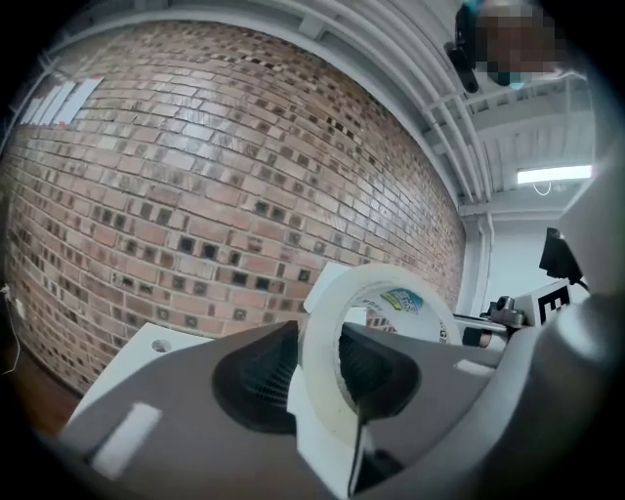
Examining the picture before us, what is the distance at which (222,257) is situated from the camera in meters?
0.41

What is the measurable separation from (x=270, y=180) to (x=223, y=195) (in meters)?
0.17

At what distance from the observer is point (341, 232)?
607 mm

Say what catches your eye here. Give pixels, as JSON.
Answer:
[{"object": "tape", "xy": [323, 356]}]

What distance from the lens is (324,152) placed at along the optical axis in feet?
1.83

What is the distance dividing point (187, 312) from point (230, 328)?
0.15m

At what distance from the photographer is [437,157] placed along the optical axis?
1.27 meters

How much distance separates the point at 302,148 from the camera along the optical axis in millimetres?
511

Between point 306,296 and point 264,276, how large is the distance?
0.18 meters

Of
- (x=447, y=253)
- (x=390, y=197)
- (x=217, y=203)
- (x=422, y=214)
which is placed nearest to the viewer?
(x=217, y=203)

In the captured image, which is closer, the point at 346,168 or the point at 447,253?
the point at 346,168

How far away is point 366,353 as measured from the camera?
65 millimetres

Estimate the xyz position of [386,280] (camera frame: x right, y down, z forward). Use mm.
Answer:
(51, 22, 94)

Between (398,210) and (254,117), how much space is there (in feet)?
2.87

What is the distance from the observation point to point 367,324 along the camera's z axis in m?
0.71

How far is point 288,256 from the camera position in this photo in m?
0.51

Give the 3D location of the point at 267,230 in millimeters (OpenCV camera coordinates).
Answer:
(-149, -61, 469)

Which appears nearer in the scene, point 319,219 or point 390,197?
point 319,219
